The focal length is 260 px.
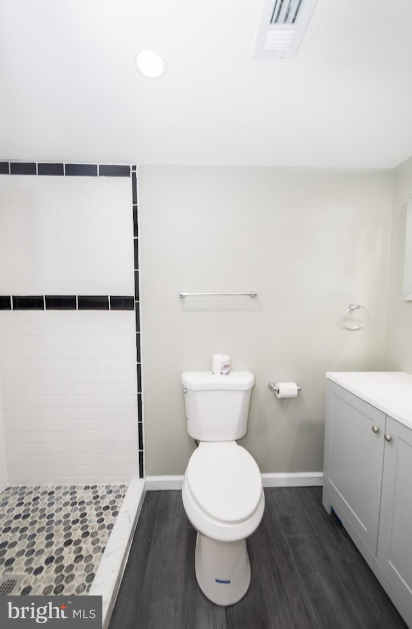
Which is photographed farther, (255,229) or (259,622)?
(255,229)

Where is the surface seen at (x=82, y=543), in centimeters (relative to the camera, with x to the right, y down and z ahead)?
(-63, 117, 132)

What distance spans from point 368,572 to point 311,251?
5.55 feet

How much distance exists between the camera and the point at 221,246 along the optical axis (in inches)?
63.8

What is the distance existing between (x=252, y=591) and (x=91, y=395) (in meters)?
1.30

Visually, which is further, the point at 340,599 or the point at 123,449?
the point at 123,449

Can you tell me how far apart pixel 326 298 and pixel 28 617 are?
2.06 m

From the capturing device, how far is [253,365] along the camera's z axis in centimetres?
168

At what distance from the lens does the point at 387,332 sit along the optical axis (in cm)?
168

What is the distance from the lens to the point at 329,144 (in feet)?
4.59

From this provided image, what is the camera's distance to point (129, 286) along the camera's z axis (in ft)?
5.34

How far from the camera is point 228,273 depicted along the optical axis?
1636 mm

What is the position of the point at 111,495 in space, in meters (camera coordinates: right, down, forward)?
(-0.60, 1.15, 1.63)

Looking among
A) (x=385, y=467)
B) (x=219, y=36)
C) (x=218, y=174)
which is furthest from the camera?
(x=218, y=174)

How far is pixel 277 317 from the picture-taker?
167 centimetres

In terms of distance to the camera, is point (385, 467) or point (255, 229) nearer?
point (385, 467)

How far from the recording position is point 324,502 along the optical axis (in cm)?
157

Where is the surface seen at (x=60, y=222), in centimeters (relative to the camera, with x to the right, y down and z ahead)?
(-90, -57, 158)

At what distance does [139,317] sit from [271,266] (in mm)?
907

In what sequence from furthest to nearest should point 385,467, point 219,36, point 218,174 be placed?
point 218,174 > point 385,467 > point 219,36

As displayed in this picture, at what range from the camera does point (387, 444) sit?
3.58ft

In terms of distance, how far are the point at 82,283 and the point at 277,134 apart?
1396mm

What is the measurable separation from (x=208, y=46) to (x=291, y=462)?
2223 mm
